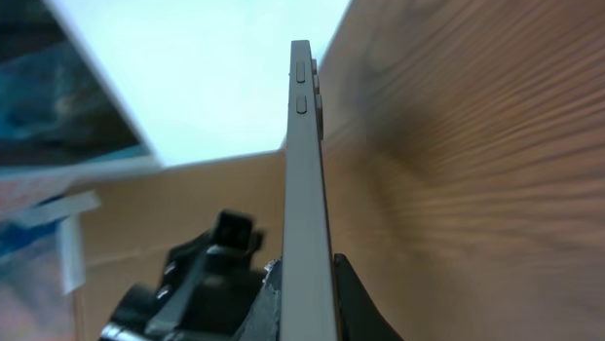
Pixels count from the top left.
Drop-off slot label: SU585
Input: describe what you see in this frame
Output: A slim grey device that looks like a phone is seen edge-on, with buttons along its side, and black gripper parts are at the bottom around it. Behind it is a brown wood-grain surface on the right and a bright white area at the top. The left side has blurry dark shapes that are hard to identify.
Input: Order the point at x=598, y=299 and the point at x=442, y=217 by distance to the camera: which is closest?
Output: The point at x=598, y=299
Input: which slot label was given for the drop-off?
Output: SU585
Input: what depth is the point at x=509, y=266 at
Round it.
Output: 26 cm
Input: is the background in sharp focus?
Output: No, the background is blurry.
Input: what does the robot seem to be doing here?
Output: Holding or moving a phone
